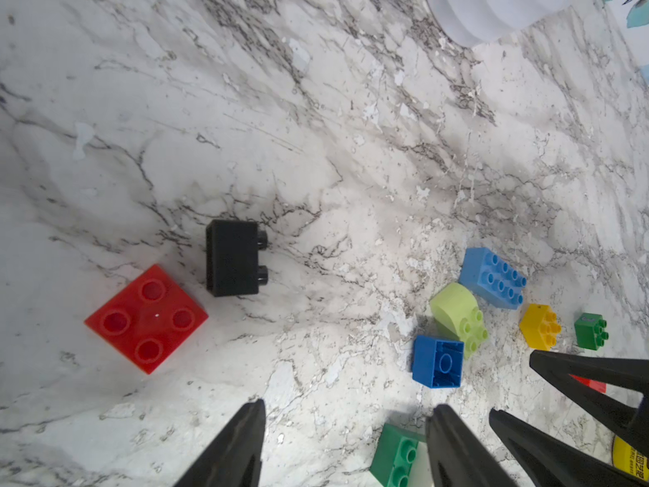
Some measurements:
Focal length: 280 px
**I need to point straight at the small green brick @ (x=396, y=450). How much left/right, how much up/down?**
1.4 in to the right and 4.0 in down

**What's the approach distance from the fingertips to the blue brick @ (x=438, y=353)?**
approximately 3.7 in

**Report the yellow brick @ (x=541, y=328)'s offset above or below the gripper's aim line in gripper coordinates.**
4.0 in down

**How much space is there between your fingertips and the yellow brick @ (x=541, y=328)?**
approximately 11.0 in

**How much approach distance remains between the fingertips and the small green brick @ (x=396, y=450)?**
approximately 1.9 in

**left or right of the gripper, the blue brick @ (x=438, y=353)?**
right

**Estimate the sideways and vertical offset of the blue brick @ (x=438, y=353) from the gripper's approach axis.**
2.8 in to the right and 2.7 in down

